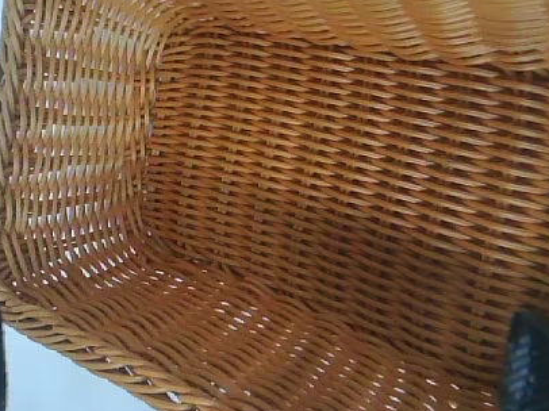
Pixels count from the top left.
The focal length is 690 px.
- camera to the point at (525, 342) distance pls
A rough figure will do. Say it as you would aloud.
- one hundred sixteen millimetres
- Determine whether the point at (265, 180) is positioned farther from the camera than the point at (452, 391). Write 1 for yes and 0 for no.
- 1
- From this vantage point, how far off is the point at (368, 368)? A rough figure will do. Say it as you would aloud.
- two hundred eighty-nine millimetres
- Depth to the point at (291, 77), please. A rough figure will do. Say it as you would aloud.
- three hundred twenty-one millimetres
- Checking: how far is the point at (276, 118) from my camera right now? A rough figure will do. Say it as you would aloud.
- three hundred twenty-five millimetres
